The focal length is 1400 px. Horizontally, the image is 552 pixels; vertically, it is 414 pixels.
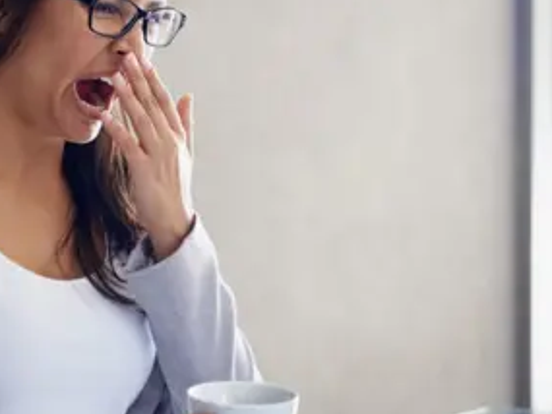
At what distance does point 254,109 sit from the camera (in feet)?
7.60

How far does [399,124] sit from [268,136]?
30cm

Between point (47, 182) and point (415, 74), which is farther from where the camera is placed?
point (415, 74)

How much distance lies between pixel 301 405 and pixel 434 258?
385mm

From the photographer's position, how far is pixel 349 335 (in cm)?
250

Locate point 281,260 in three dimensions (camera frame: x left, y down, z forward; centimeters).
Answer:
(-1, 9, 238)

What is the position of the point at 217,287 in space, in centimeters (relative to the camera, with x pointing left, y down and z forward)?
(6, 8, 141)

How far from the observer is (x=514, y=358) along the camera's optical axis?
106 inches

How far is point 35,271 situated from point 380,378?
125 centimetres

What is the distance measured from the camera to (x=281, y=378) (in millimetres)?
2402

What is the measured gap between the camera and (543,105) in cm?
260

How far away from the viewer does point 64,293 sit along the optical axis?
1.39 meters

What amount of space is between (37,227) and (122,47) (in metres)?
0.22

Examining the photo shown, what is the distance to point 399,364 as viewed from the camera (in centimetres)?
258

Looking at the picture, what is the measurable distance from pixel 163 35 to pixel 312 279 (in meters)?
1.11

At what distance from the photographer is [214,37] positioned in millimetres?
2250

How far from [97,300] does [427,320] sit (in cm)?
127

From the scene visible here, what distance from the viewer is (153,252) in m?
1.47

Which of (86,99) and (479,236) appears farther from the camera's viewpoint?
(479,236)

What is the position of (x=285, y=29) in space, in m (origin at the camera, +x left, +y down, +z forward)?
(-0.02, -0.30, 2.34)

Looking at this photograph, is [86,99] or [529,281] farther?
[529,281]
